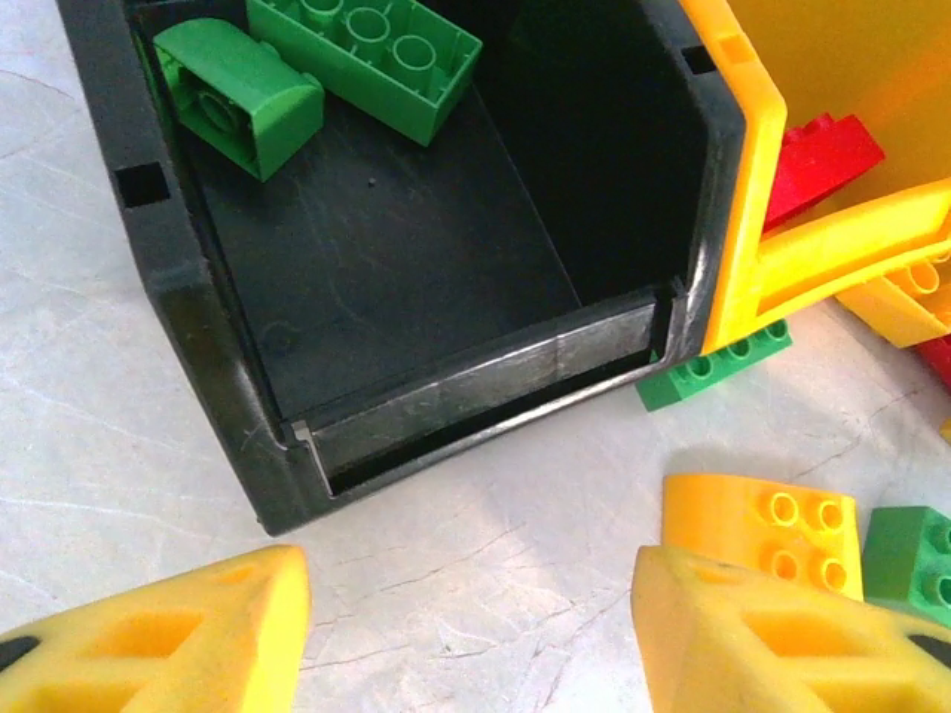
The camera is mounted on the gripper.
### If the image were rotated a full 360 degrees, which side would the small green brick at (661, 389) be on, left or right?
Right

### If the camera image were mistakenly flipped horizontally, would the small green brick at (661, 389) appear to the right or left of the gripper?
Left

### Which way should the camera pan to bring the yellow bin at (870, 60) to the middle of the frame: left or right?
Right

